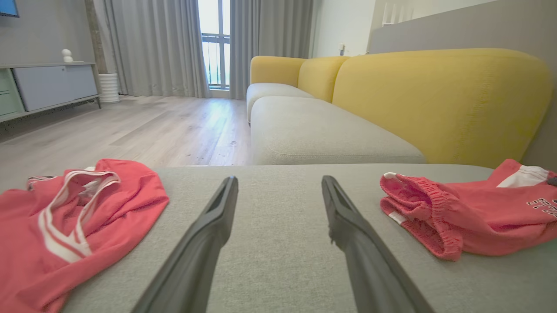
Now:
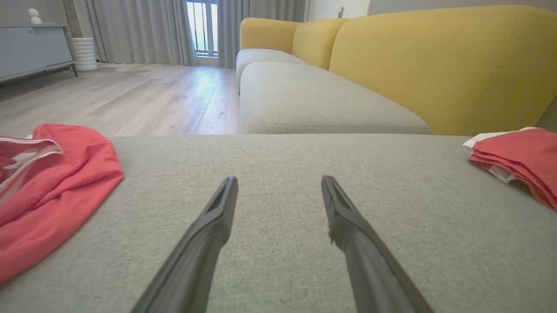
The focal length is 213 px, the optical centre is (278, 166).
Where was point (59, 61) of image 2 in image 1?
[86, 95]
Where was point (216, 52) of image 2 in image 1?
[227, 85]
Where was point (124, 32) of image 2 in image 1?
[145, 69]
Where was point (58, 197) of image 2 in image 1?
[123, 216]
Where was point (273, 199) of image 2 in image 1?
[283, 218]
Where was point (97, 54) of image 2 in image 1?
[119, 88]
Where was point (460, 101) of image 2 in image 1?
[450, 133]
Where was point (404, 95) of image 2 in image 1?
[401, 126]
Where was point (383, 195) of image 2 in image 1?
[369, 216]
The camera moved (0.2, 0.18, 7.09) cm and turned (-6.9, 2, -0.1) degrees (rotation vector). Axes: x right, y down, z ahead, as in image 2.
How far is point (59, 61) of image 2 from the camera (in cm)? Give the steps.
Same point in image 1: (86, 95)
Lens distortion: too large to triangulate
Depth by eye ≈ 191.4 cm
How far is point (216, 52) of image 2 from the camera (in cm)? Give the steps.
Same point in image 1: (227, 85)
Lens distortion: small
With the camera's turn undone = (227, 85) rotated by (6.9, -2, 0.1) degrees = (216, 53)
Disparity in y = 53 − 52 = 1 px, too small to triangulate
Depth by eye ≈ 332.9 cm
